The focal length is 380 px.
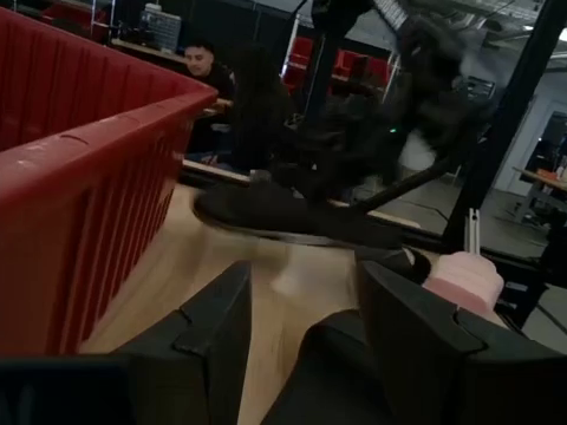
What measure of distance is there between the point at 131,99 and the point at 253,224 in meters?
0.27

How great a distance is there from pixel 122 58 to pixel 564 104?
7095 mm

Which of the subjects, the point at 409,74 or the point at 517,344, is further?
the point at 409,74

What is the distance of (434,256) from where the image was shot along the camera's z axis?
2.628 feet

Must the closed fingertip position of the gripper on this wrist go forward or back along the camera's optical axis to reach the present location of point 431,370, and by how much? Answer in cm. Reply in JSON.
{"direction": "back", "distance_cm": 4.1}

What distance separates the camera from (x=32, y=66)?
530mm

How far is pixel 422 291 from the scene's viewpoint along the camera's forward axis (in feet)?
0.28

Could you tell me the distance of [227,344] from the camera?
0.07 meters

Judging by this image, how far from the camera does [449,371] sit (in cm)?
6.3

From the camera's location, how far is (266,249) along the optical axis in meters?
0.58

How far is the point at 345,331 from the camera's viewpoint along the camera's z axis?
1.115ft

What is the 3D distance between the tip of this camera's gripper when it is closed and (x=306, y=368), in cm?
23.9

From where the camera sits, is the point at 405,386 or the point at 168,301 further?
the point at 168,301

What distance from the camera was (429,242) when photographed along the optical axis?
32.62 inches

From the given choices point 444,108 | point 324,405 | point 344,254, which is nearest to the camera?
point 324,405

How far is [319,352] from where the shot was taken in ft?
1.08

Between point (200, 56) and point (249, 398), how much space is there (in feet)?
11.21

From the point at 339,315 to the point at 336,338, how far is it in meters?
0.04

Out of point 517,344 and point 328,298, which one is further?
point 328,298

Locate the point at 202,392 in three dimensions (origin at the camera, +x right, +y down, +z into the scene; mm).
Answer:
(-12, 27, 57)

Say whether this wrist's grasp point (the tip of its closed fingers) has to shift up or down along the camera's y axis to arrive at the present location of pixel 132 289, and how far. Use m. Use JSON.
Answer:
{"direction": "down", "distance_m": 0.061}

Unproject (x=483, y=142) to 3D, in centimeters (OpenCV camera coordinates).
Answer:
(39.0, -13.7, 75.6)

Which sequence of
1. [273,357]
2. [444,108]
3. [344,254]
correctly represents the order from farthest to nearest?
[344,254], [444,108], [273,357]

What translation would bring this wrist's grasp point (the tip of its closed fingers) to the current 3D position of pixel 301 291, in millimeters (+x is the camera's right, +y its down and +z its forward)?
(16, 81, 385)

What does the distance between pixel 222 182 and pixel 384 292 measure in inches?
29.85

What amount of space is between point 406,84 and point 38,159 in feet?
1.56

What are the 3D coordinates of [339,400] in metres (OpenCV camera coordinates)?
(0.044, 0.149, 0.300)
